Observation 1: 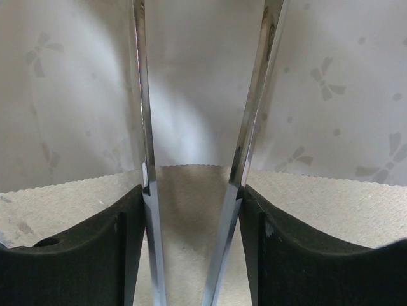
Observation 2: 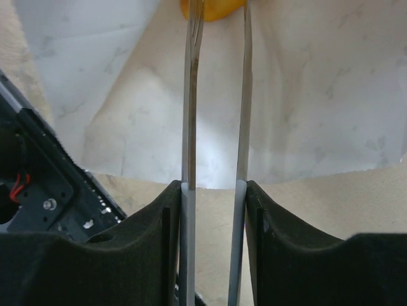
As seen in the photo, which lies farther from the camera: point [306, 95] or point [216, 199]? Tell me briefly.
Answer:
Probably point [216, 199].
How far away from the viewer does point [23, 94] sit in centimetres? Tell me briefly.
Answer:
Approximately 34 cm.
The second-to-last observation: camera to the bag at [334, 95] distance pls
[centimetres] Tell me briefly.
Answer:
Depth: 13 cm.
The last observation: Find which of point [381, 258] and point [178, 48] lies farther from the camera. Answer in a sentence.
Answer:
Point [178, 48] is the more distant one.
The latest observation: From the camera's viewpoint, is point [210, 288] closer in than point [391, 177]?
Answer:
no
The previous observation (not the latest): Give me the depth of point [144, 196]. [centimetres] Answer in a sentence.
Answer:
I'd estimate 12 cm.
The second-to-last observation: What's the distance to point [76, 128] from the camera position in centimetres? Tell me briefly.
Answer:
14 cm from the camera.
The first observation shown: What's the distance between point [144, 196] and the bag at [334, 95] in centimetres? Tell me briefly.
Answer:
10 cm or so.
